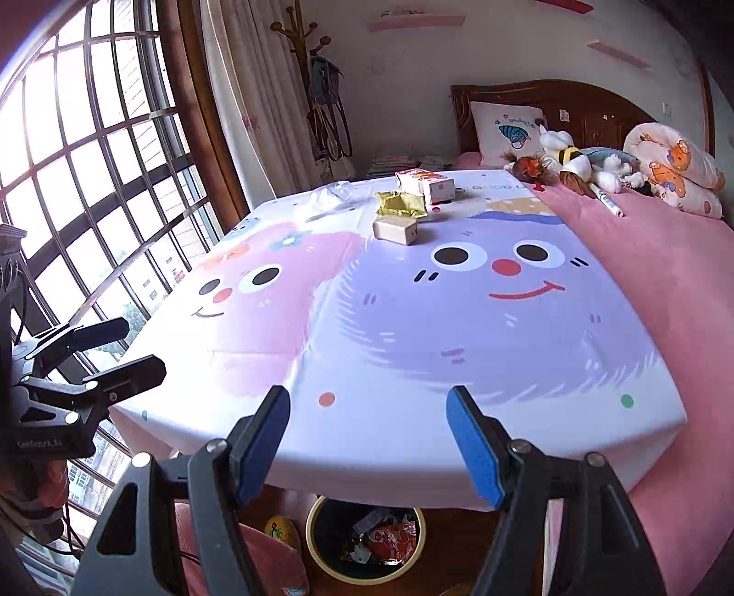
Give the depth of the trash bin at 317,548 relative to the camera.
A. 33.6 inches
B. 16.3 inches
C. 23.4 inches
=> B. 16.3 inches
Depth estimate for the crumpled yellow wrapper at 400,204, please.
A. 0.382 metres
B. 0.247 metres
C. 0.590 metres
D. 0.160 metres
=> A. 0.382 metres
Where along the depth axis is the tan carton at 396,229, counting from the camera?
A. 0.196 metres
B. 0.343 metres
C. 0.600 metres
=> B. 0.343 metres
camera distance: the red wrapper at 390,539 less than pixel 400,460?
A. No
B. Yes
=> A. No
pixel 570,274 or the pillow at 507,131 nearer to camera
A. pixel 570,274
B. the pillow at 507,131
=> A. pixel 570,274
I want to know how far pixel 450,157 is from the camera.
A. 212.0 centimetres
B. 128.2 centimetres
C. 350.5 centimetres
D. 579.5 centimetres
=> B. 128.2 centimetres
